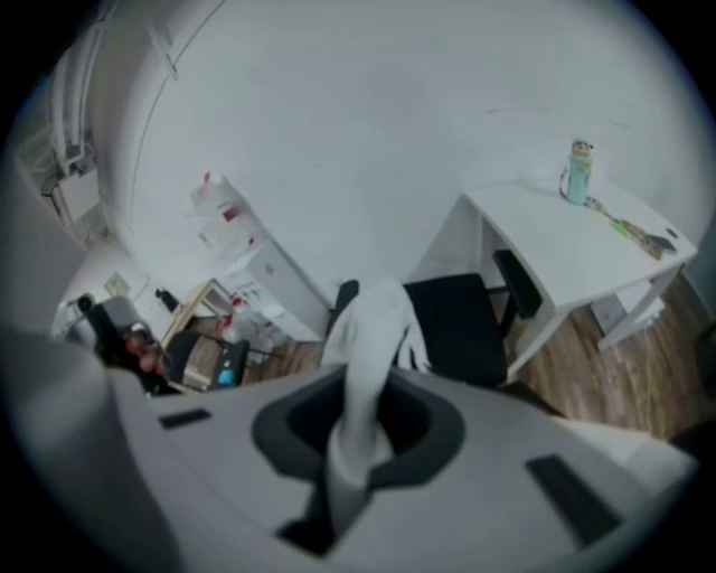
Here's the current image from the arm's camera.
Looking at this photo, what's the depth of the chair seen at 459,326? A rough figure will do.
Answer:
Approximately 550 mm.
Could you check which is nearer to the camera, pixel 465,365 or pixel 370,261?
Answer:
Pixel 465,365.
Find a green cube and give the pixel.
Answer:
Green cube not found.
